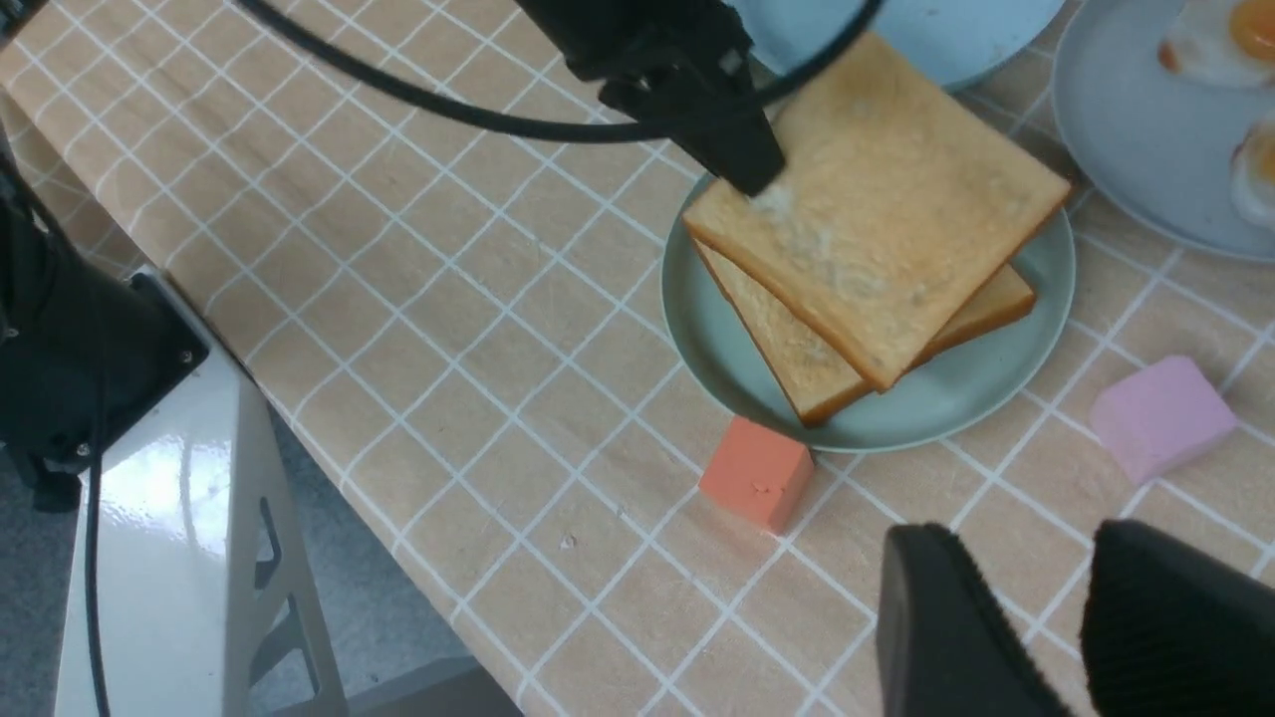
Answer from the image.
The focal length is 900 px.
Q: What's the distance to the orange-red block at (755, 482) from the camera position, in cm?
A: Approximately 37.5 centimetres
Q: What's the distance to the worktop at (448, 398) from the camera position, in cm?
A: Approximately 46.3 centimetres
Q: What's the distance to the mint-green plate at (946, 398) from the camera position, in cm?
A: Approximately 40.2 centimetres
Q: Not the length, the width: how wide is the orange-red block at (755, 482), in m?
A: Approximately 0.044 metres
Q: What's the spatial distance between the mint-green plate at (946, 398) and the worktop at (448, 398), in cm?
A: Approximately 24.3 centimetres
